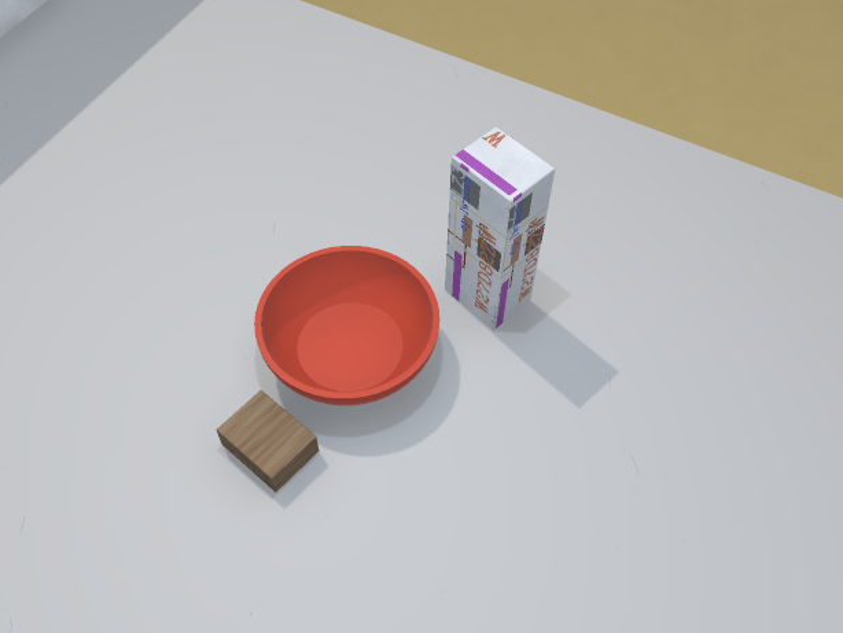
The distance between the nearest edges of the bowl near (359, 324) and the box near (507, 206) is 27 millimetres.
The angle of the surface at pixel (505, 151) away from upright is 90°.
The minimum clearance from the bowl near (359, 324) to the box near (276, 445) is 14 millimetres.
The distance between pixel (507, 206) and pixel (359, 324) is 173 millimetres.
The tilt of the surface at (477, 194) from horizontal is 90°.
